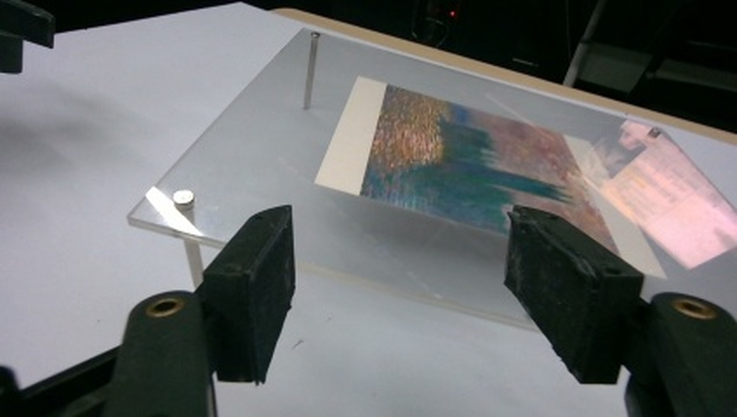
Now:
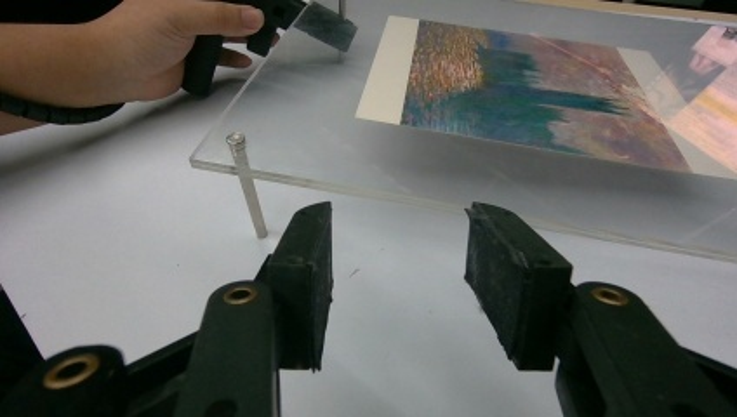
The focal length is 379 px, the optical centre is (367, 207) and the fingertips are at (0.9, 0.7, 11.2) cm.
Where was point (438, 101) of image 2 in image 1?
[399, 173]
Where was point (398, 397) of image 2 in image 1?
out of view
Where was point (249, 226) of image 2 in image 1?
[190, 287]
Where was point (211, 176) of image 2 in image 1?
[151, 237]
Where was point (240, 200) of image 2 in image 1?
[183, 267]
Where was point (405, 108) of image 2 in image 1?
[366, 178]
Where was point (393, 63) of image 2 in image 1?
[358, 127]
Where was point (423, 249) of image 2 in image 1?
[373, 324]
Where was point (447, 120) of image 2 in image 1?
[406, 195]
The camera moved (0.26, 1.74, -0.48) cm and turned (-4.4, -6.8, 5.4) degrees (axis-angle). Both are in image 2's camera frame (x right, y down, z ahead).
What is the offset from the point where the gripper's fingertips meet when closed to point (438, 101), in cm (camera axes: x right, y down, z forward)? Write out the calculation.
Match in image 1: (399, 173)
Lens distortion: small
Without the rotation = (399, 173) rotated by (4.4, 6.8, -5.4) degrees = (441, 137)
Parallax in y = 137 − 101 = 36 px
Pixels from centre = 137 − 207 = -70 px
Depth = (focal length × move down − pixels from centre × move ahead) / parallax = (379 × 1.74 − (-70) × (-0.48)) / 36 = (659.46 − 33.6) / 36 = 625.86 / 36 = 17.4 cm
Right of the camera = (x − centre x) × depth / focal length = (438 − 367) × 17.4 / 379 = 3.3 cm
Down from the camera = (y − centre y) × depth / focal length = (101 − 207) × 17.4 / 379 = -4.9 cm
Offset = (right, down, depth) − fingertips = (3.3, -4.9, 17.4) − (0.9, 0.7, 11.2) = (2.4, -5.6, 6.2) cm
Would closing now pinch that exact spot? no
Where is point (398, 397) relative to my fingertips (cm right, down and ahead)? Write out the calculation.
Match in image 1: out of view, so can't triangulate
Estimated depth ≈ 14.8 cm
Right of the camera = (x − centre x) × depth / focal length = (398 − 367) × 14.8 / 379 = 1.2 cm
Down from the camera = (y − centre y) × depth / focal length = (397 − 207) × 14.8 / 379 = 7.4 cm
Offset = (right, down, depth) − fingertips = (1.2, 7.4, 14.8) − (0.9, 0.7, 11.2) = (0.3, 6.7, 3.6) cm
Would closing now pinch that exact spot? no
